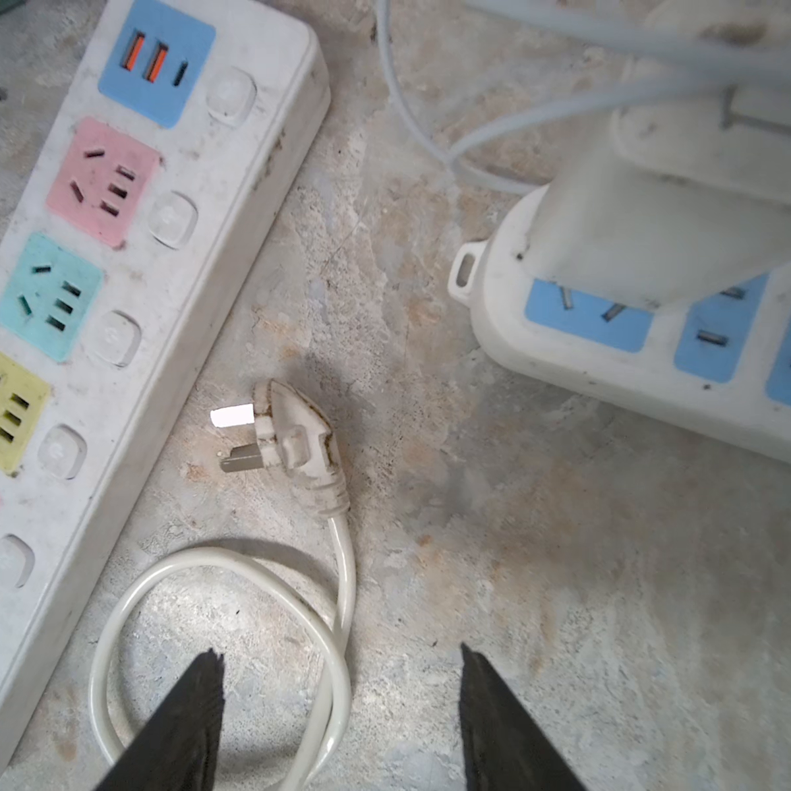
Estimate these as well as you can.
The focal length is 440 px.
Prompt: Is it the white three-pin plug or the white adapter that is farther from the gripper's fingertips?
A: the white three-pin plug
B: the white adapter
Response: B

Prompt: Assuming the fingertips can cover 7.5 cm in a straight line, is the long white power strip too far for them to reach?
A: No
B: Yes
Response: B

